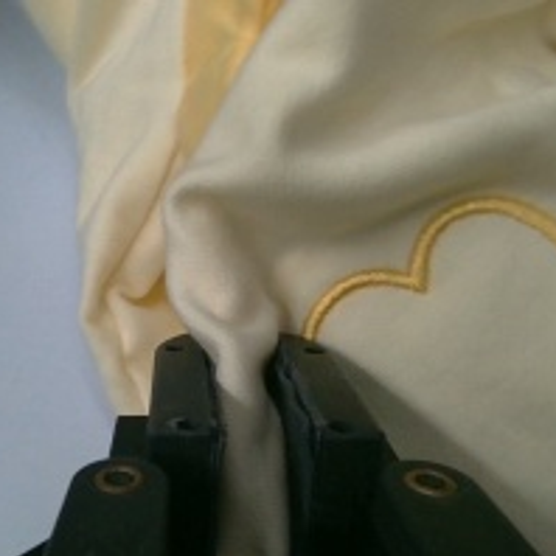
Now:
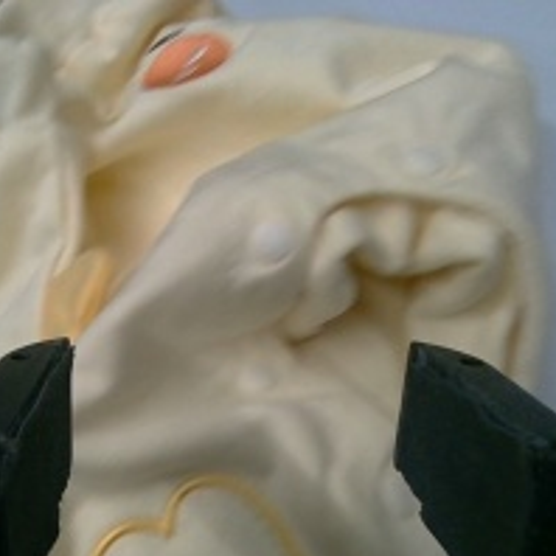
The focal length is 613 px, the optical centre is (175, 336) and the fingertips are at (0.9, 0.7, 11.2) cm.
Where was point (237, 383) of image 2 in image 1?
[497, 88]
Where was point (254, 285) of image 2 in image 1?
out of view
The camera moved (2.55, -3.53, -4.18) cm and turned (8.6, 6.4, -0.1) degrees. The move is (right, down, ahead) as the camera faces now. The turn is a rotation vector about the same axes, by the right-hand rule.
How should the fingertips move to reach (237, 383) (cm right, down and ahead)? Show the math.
In image 1: (497, 88)
Lens distortion: small
Corrected for the turn = (497, 88) rotated by (-8.6, -6.4, 0.1) degrees = (402, 199)
Parallax in y = 199 - 383 = -184 px
Pixels from centre = 199 - 336 = -137 px
Depth = (focal length × move down - pixels from centre × move ahead) / parallax = (613 × (-3.53) - (-137) × (-4.18)) / (-184) = (-2163.89 - 572.66) / (-184) = -2736.55 / (-184) = 14.9 cm
Right of the camera = (x - centre x) × depth / focal length = (237 - 175) × 14.9 / 613 = 1.5 cm
Down from the camera = (y - centre y) × depth / focal length = (383 - 336) × 14.9 / 613 = 1.1 cm
Offset = (right, down, depth) - fingertips = (1.5, 1.1, 14.9) - (0.9, 0.7, 11.2) = (0.6, 0.4, 3.7) cm
Is that point where the fingertips would close? no
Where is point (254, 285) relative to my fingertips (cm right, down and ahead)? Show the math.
In image 1: out of view, so can't triangulate
Depth by eye ≈ 14.0 cm
Right of the camera = (x - centre x) × depth / focal length = (254 - 175) × 14.0 / 613 = 1.8 cm
Down from the camera = (y - centre y) × depth / focal length = (285 - 336) × 14.0 / 613 = -1.2 cm
Offset = (right, down, depth) - fingertips = (1.8, -1.2, 14.0) - (0.9, 0.7, 11.2) = (0.9, -1.9, 2.8) cm
Is that point where the fingertips would close? no
